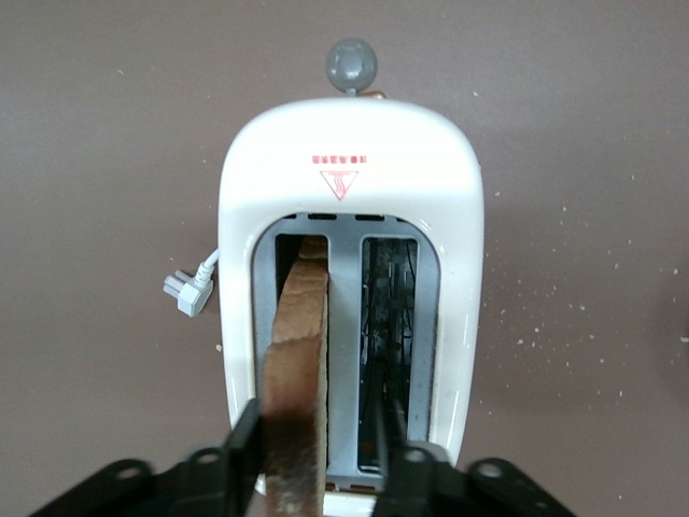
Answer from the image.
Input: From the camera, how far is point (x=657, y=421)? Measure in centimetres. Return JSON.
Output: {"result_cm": 36.4}
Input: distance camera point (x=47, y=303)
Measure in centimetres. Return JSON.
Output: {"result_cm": 40.1}
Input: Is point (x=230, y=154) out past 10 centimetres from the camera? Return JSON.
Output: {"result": true}
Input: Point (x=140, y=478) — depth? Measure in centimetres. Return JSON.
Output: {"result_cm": 10.7}
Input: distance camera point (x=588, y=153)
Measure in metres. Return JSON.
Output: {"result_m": 0.318}
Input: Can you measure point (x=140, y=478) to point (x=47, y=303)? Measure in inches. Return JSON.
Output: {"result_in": 14.9}
